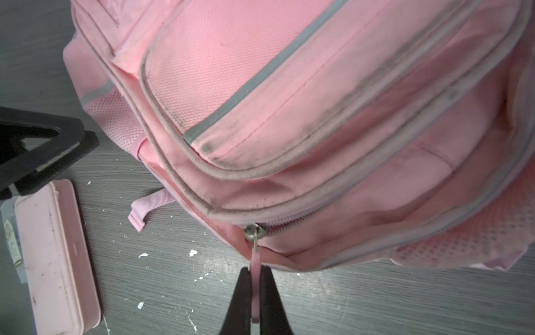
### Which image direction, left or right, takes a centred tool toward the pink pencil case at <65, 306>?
left

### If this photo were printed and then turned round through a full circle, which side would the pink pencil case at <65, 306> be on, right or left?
left

